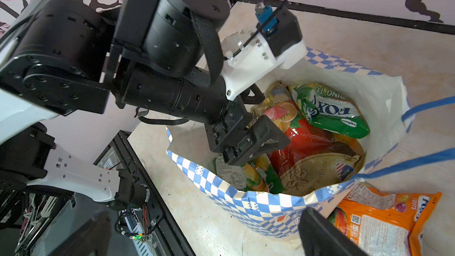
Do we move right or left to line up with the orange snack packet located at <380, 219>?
right
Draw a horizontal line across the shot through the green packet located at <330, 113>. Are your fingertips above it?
no
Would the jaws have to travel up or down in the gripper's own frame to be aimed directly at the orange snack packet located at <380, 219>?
down
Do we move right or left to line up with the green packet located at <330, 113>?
right
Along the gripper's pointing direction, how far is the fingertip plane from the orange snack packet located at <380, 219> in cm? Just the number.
13.8
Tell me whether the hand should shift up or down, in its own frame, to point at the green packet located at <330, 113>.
down
